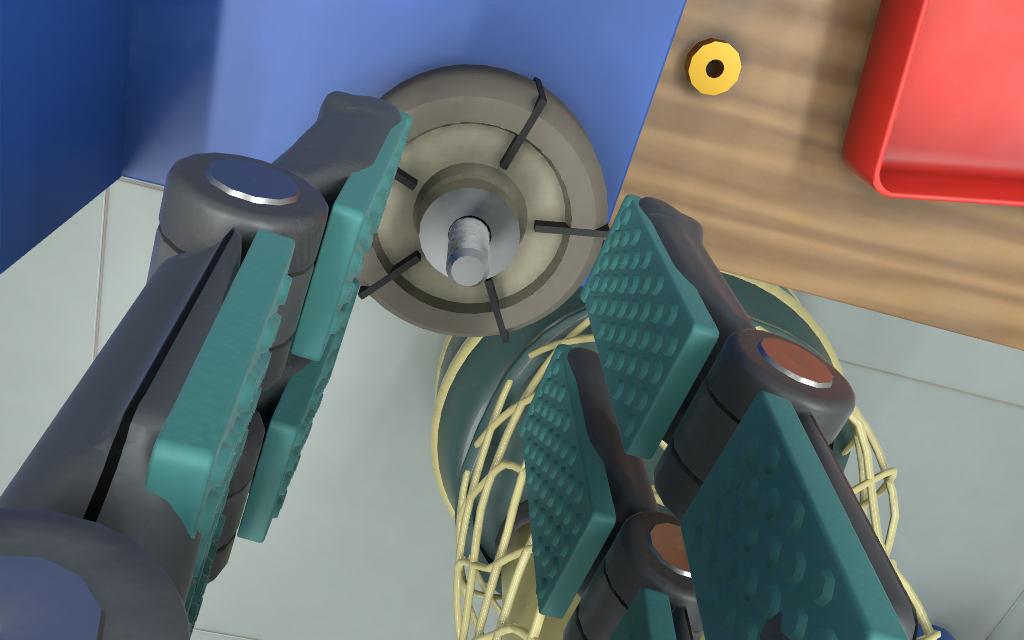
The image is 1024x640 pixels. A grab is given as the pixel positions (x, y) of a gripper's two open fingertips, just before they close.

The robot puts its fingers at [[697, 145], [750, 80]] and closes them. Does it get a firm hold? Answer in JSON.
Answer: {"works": false, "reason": "misses"}

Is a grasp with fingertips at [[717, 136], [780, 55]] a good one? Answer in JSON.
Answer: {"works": false, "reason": "misses"}

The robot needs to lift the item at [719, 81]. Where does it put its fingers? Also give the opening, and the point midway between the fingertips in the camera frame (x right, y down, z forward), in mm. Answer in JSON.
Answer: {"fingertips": [[677, 105], [742, 23]], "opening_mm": 47, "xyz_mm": [95, -122, 401]}

